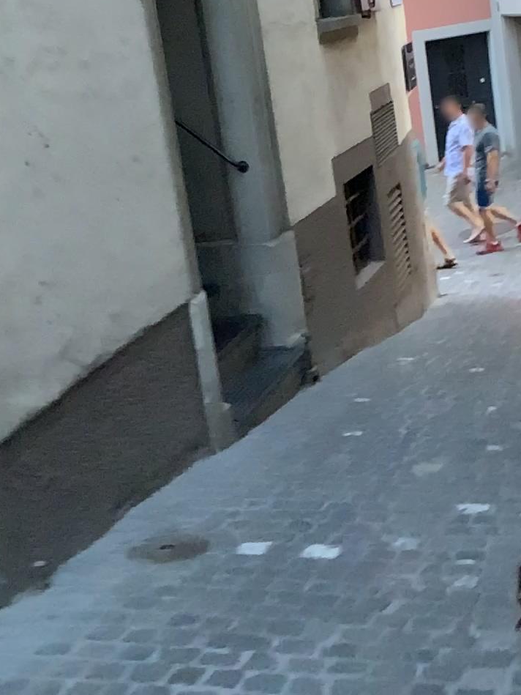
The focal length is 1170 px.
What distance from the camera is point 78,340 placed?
4.03m

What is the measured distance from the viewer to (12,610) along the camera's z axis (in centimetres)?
339

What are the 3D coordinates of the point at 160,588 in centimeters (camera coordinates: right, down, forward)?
(-29, 69, 351)

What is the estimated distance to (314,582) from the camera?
139 inches

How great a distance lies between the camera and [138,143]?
4.55 m

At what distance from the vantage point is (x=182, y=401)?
480cm

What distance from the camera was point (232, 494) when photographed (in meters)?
4.38

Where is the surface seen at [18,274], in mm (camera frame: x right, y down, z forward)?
(-759, -227, 3669)

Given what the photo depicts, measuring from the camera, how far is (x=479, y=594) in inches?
133

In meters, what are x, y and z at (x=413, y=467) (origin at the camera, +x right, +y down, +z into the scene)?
(0.60, 0.46, 4.63)

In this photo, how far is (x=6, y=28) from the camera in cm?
360

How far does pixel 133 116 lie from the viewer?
4.50 metres
